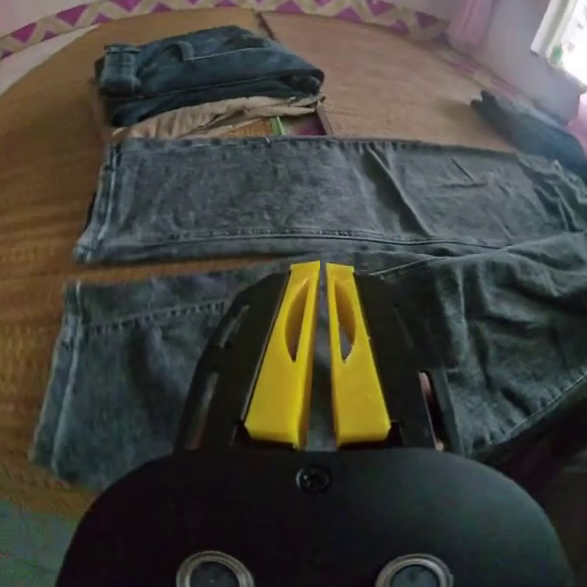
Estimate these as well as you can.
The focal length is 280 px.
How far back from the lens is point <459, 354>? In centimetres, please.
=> About 29.0 centimetres.
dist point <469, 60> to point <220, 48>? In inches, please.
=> About 80.5 inches apart.
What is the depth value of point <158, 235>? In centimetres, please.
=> Maybe 31.0 centimetres.
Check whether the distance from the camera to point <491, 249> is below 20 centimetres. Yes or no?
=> no
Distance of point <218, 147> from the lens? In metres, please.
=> Its depth is about 0.394 metres.
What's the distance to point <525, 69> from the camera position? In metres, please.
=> Roughly 1.090 metres from the viewpoint.
